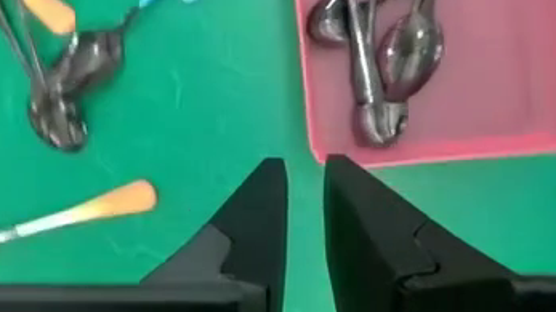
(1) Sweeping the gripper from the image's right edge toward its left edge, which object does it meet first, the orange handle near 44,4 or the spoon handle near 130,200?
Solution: the spoon handle
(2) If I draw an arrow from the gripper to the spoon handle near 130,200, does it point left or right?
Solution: left
